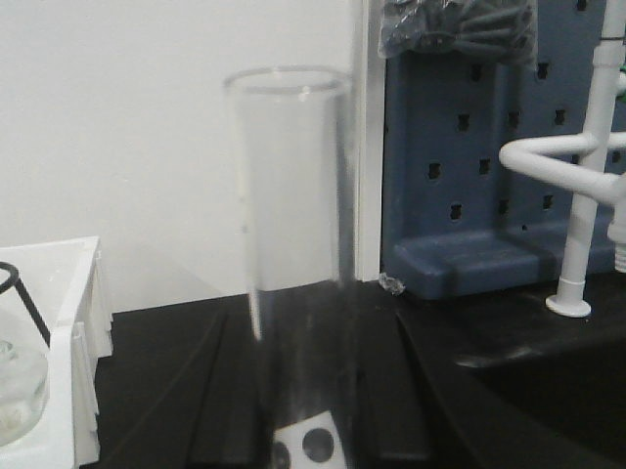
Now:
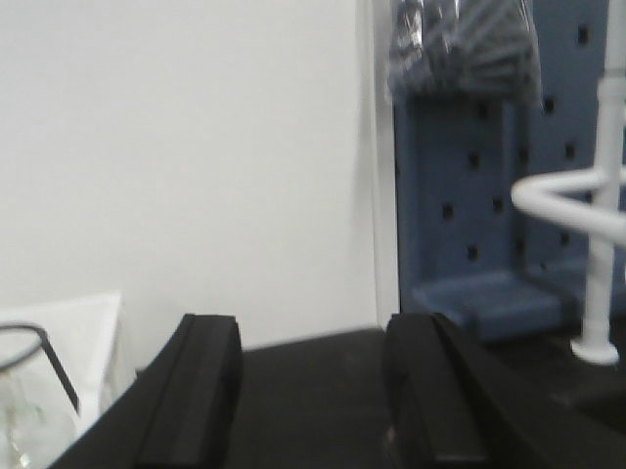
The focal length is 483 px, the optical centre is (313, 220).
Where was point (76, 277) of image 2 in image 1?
[52, 220]
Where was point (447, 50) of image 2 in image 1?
[444, 5]
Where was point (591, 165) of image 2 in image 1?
[580, 130]
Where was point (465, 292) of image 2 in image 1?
[445, 253]
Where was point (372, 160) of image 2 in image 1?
[360, 115]
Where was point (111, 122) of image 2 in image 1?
[91, 58]
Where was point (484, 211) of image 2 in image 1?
[470, 173]
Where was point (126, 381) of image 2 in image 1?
[102, 324]
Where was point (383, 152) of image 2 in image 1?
[373, 108]
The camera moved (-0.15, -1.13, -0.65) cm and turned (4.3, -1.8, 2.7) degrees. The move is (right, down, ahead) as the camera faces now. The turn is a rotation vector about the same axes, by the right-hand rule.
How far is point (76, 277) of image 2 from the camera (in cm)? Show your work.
Same point in image 1: (52, 220)
Lens distortion: small
With the camera's turn undone = (52, 220) rotated by (-4.3, 1.8, -2.7) degrees = (71, 268)
Shift in y = 268 − 277 = -9 px, too small to triangulate
Depth by eye ≈ 52.8 cm
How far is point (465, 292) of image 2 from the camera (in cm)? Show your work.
Same point in image 1: (445, 253)
Lens distortion: small
With the camera's turn undone = (445, 253) rotated by (-4.3, 1.8, -2.7) degrees = (465, 283)
Shift in y = 283 − 292 = -9 px, too small to triangulate
Depth by eye ≈ 58.6 cm
